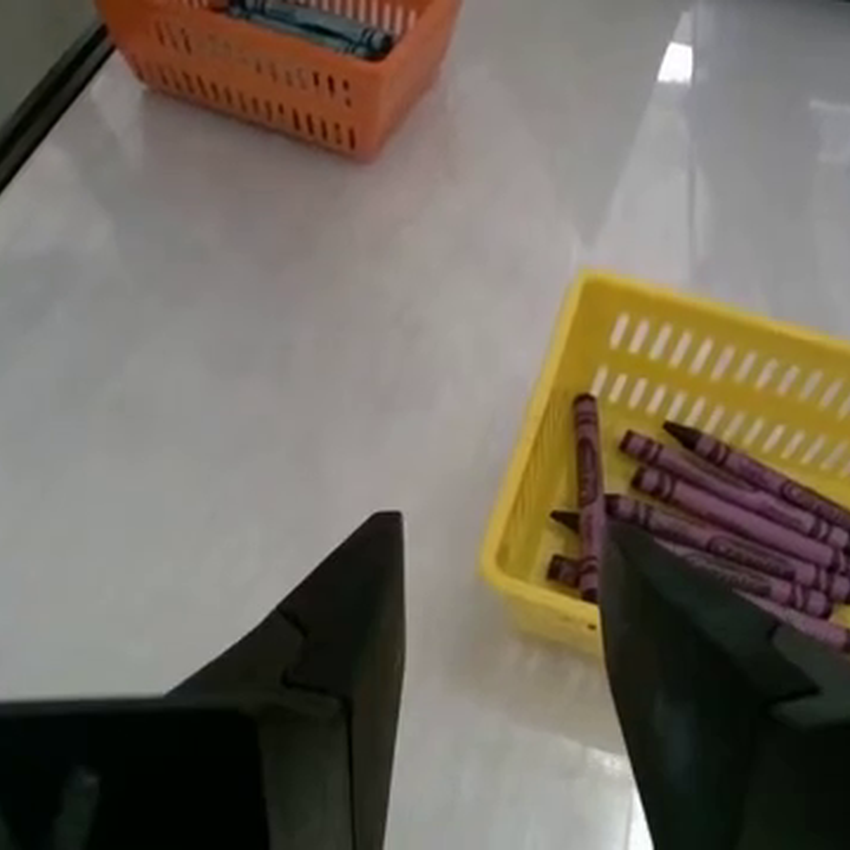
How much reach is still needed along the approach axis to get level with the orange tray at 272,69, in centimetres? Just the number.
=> 26.2
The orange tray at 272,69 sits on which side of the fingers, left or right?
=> left
